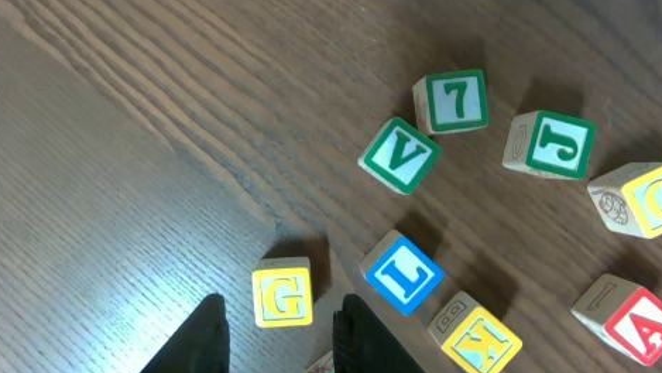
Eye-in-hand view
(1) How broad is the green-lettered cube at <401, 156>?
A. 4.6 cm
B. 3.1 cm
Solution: B
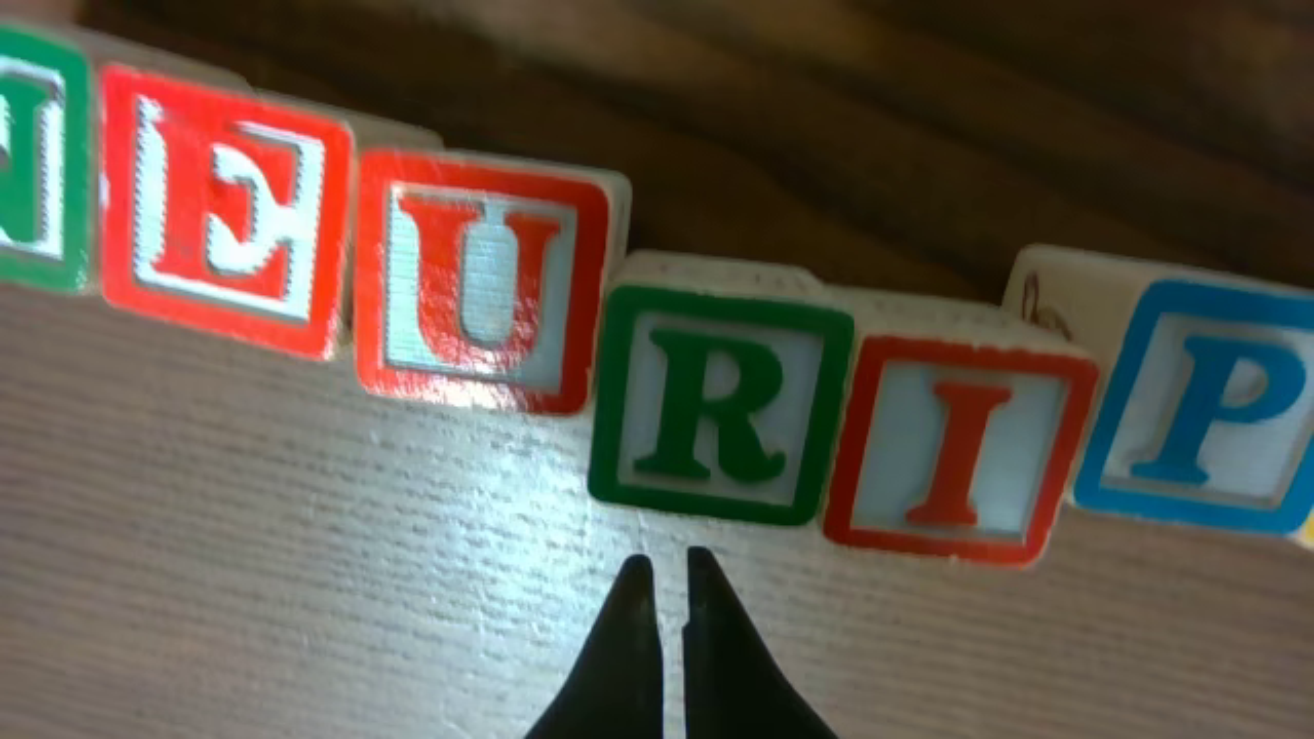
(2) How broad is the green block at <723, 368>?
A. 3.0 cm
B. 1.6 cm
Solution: A
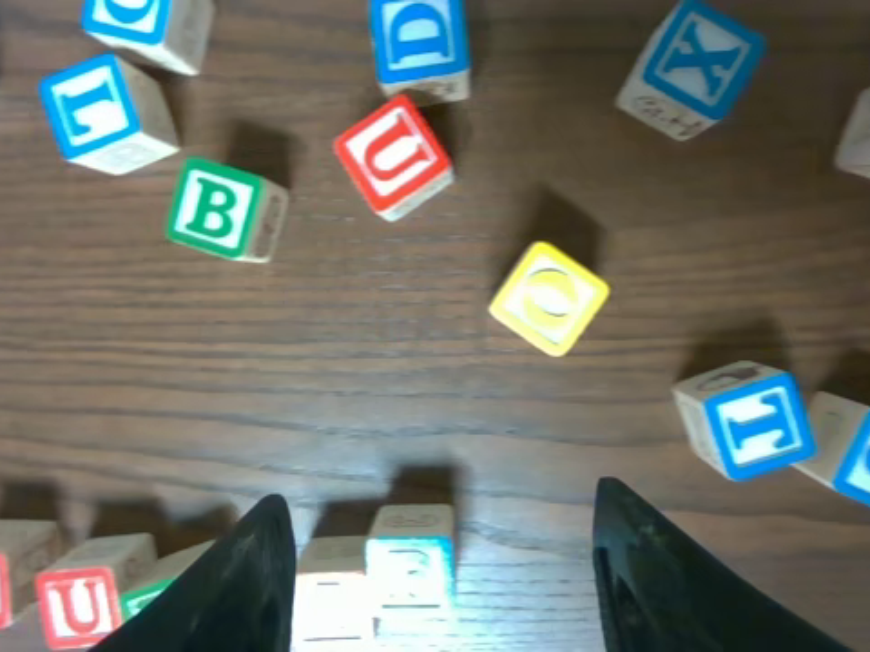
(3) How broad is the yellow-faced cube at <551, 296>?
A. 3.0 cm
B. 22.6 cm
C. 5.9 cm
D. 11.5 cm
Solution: A
